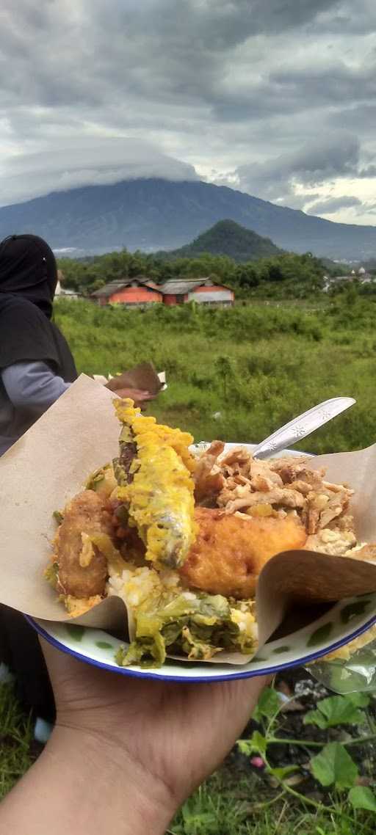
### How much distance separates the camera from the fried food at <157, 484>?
About 38.2 centimetres

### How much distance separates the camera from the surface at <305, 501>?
About 42.5 centimetres

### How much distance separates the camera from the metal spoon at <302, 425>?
About 47.6 centimetres

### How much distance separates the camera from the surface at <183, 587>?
About 38.0 centimetres

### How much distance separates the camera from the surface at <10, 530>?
About 44.0 centimetres

